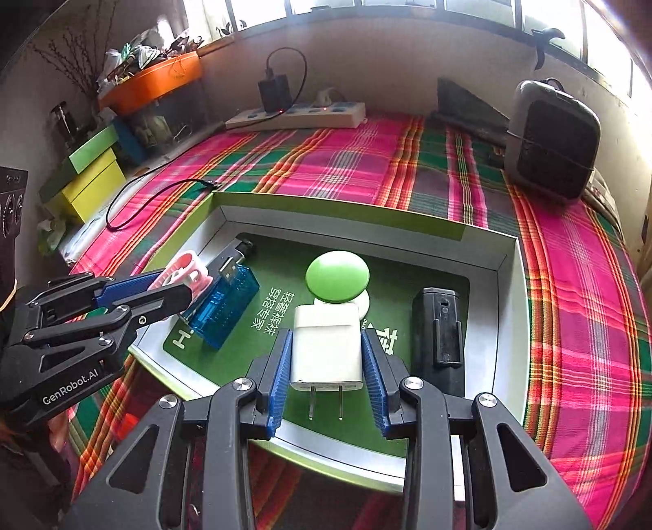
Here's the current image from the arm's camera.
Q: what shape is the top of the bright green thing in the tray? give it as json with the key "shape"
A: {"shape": "round"}
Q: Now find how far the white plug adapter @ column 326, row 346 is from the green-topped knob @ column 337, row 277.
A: Approximately 1.5 inches
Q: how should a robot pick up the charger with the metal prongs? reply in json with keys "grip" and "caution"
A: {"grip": "squeeze the flat sides of the body", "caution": "don't press on or bend the metal prongs"}
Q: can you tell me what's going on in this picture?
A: a two-jawed gripper is reaching around a white charger in a tray of small items, on a table with a bright plaid cloth.
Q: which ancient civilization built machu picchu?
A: the inca
